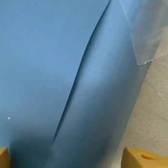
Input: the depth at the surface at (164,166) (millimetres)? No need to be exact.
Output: 75 mm.
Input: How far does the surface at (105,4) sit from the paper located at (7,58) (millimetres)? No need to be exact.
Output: 55 mm.
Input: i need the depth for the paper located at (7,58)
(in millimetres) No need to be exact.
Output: 98 mm.
